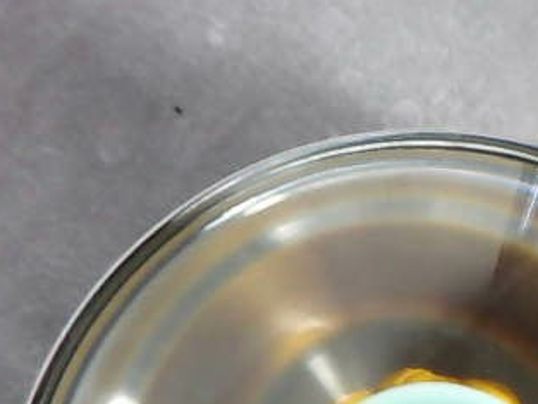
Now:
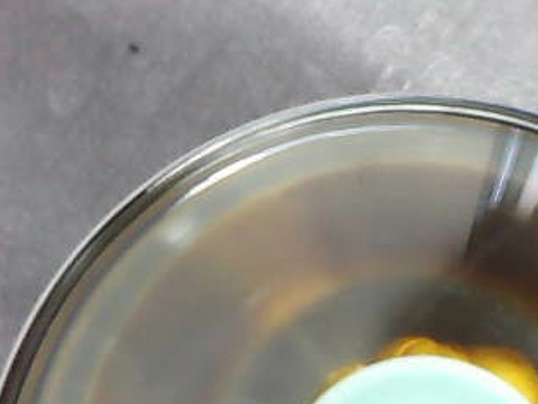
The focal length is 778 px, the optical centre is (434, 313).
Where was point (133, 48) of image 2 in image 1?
[177, 110]
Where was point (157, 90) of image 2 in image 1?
[196, 147]
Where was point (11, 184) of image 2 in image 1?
[59, 224]
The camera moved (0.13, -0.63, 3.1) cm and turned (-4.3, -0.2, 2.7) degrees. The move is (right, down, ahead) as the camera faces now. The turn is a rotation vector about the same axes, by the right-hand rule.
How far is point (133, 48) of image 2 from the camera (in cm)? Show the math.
Same point in image 1: (177, 110)
Lens distortion: small
Without the rotation = (177, 110) rotated by (4.3, 0.2, -2.7) degrees = (163, 59)
Shift in x = 163 - 133 = 30 px
Pixels from centre = 163 - 434 = -271 px
Depth = (focal length × move right - pixels from centre × move ahead) / shift = (778 × 0.13 - (-271) × 3.1) / 30 = (101.14 - (-840.1)) / 30 = 941.24 / 30 = 31.4 cm
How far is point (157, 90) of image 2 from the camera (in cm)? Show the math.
Same point in image 1: (196, 147)
Lens distortion: small
Without the rotation = (196, 147) rotated by (4.3, 0.2, -2.7) degrees = (185, 97)
Shift in x = 185 - 157 = 28 px
Pixels from centre = 185 - 434 = -249 px
Depth = (focal length × move right - pixels from centre × move ahead) / shift = (778 × 0.13 - (-249) × 3.1) / 28 = (101.14 - (-771.9)) / 28 = 873.04 / 28 = 31.2 cm
